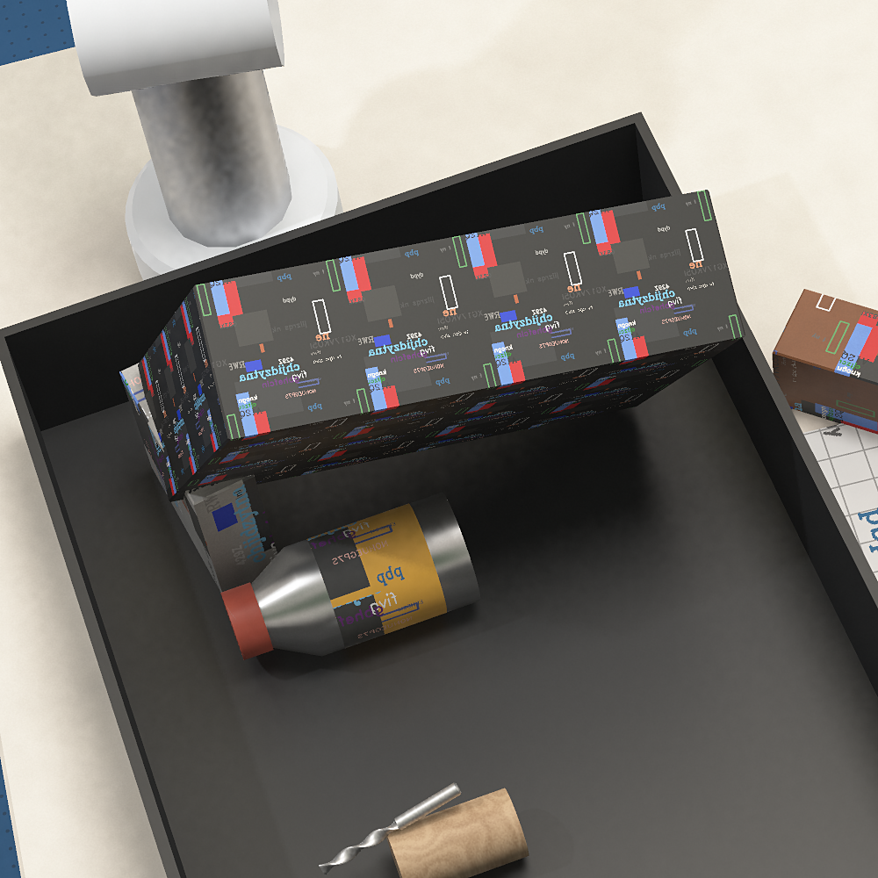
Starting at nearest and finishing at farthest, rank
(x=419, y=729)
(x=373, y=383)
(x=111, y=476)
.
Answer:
(x=373, y=383) → (x=419, y=729) → (x=111, y=476)

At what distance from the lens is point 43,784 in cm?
135.8

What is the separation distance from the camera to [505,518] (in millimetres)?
1400

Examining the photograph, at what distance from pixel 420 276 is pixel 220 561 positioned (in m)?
0.186

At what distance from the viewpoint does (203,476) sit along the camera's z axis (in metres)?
1.307

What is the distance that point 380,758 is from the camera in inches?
52.77

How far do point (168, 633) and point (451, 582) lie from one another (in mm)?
131

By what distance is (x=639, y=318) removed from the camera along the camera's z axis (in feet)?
4.167

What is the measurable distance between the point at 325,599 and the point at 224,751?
7.8cm

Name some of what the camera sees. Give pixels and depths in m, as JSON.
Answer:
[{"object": "cylinder", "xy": [460, 839], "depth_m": 1.284}, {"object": "box", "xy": [437, 342], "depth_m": 1.249}]

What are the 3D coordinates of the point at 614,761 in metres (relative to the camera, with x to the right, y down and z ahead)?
(0.072, 0.132, 1.327)

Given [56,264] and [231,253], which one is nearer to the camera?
[231,253]

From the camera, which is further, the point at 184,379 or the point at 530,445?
the point at 530,445

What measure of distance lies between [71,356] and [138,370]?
0.058 metres

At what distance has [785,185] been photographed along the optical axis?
1.491 m

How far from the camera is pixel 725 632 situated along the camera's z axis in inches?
53.34

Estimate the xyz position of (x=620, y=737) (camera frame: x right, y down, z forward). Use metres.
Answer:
(0.075, 0.123, 1.333)

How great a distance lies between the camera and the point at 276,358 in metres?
1.233
